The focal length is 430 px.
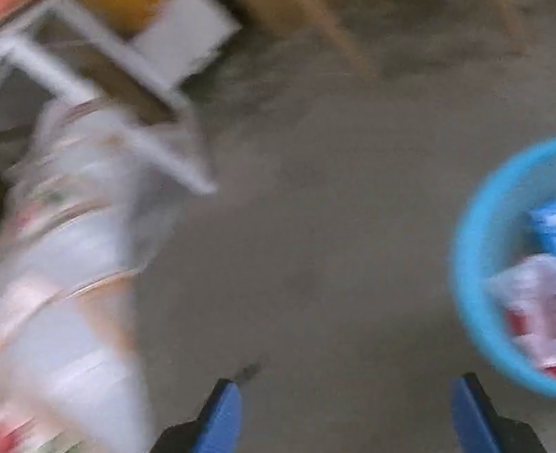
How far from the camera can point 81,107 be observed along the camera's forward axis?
62.0 cm

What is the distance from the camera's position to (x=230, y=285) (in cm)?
87.0

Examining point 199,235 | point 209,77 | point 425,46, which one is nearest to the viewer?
point 425,46

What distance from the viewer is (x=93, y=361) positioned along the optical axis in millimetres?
269

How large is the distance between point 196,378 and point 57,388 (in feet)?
1.979

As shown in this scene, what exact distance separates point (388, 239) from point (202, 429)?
608 millimetres

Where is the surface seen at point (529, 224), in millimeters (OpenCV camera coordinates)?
(240, -8, 359)

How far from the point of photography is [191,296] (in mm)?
940

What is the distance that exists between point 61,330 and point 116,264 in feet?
0.367

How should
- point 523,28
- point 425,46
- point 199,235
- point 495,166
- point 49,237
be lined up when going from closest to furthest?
point 49,237 → point 495,166 → point 523,28 → point 425,46 → point 199,235

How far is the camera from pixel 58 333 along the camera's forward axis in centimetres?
26.7

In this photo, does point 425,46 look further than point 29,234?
Yes

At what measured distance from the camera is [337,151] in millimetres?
860

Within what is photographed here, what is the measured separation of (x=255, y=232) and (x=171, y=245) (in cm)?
31.8

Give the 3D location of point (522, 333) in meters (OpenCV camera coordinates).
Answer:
(0.225, 0.096, 0.338)

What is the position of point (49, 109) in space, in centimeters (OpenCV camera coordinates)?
(-86.3, -45.1, 138.8)

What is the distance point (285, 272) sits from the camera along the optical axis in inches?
30.80

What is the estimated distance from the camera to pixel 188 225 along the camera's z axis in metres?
1.099

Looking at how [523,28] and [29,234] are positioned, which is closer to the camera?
[29,234]

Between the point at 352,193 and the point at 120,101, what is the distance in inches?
44.47

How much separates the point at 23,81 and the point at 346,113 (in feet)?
5.656

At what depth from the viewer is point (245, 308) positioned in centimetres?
80.6

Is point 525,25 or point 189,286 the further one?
point 189,286
